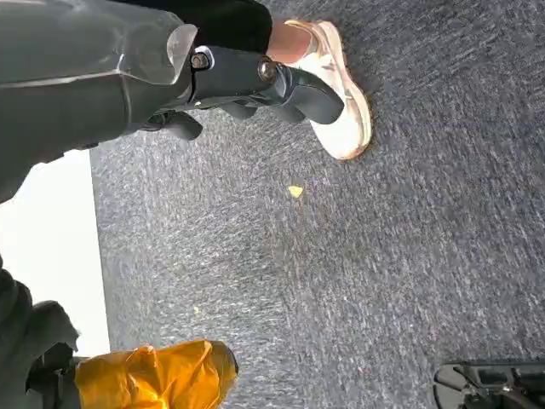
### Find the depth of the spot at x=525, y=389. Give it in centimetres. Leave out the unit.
37.1

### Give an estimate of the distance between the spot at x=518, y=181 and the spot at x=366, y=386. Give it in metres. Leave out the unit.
0.318

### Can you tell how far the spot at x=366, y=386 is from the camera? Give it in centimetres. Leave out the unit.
50.1

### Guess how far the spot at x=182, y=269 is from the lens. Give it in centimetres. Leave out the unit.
75.3

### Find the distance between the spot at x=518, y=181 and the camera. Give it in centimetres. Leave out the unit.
39.1

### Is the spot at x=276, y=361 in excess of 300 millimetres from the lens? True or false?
true

